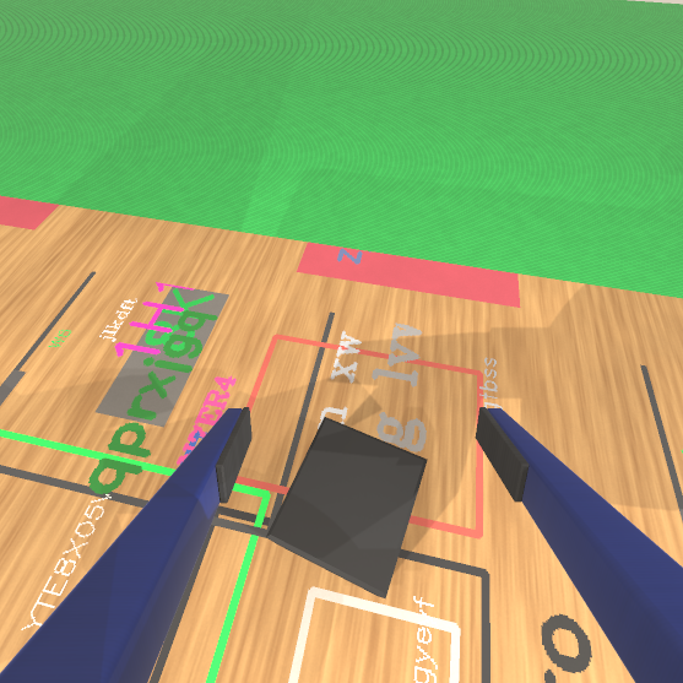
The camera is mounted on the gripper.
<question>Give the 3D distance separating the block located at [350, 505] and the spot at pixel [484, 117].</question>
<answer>Roughly 241 centimeters.</answer>
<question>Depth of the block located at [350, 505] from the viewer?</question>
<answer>Roughly 12 centimeters.</answer>
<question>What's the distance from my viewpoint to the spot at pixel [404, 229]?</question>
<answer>Roughly 150 centimeters.</answer>
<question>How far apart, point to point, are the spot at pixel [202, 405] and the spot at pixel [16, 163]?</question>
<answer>Roughly 233 centimeters.</answer>
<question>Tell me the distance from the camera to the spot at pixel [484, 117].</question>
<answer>Roughly 201 centimeters.</answer>
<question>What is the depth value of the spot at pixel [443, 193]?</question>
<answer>Roughly 164 centimeters.</answer>
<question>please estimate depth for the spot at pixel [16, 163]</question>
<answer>Roughly 175 centimeters.</answer>
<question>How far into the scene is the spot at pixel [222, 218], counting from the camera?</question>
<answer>Roughly 154 centimeters.</answer>
